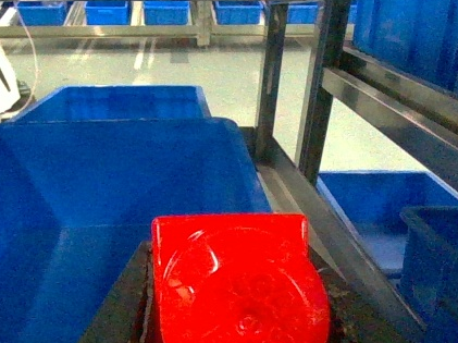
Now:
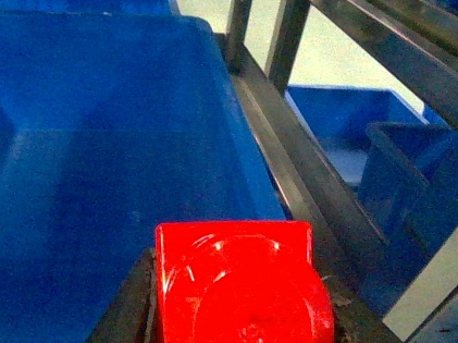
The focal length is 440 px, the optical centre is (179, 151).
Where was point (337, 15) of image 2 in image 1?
[359, 107]
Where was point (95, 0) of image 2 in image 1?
[132, 103]
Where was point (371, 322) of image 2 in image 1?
on the gripper
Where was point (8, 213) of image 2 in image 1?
[54, 308]
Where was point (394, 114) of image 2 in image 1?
[431, 197]
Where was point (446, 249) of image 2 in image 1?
out of view
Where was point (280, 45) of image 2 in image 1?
[307, 134]
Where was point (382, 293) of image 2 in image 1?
out of view
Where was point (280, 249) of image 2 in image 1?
on the gripper
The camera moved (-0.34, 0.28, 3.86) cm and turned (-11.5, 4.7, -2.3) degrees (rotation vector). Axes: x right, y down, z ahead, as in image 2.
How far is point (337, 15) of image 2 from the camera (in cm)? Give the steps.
Same point in image 1: (359, 107)
Lens distortion: small
Without the rotation = (359, 107) rotated by (11.5, -4.7, 2.3) degrees = (328, 24)
Disparity in x = 328 - 337 = -9 px, too small to triangulate
Depth by eye ~ 73.7 cm
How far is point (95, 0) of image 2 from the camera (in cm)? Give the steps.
Same point in image 1: (132, 103)
Lens distortion: small
Without the rotation = (132, 103) rotated by (11.5, -4.7, 2.3) degrees = (96, 6)
Disparity in y = 6 - 0 = 6 px, too small to triangulate
Depth by eye ~ 96.8 cm
